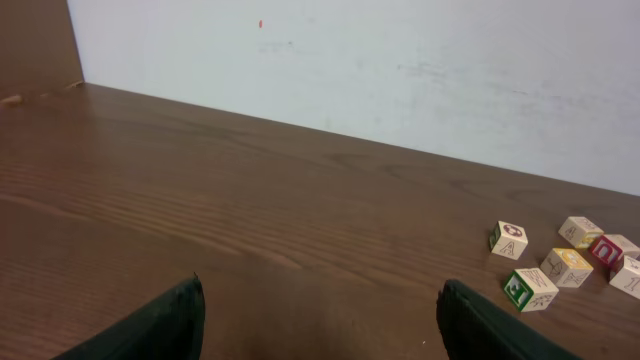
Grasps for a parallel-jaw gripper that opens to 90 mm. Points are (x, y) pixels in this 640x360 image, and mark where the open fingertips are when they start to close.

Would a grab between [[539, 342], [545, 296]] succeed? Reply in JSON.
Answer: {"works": false, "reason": "slips"}

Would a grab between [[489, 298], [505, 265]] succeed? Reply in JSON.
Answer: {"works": false, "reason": "slips"}

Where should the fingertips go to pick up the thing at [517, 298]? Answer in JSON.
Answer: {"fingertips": [[493, 284], [554, 302]]}

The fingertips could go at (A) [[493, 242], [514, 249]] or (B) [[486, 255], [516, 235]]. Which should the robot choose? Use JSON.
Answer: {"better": "B", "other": "too_narrow"}

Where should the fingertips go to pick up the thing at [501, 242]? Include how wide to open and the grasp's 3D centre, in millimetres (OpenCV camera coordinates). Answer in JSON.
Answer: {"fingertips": [[482, 239], [525, 252]], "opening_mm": 51, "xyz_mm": [219, 80, 391]}

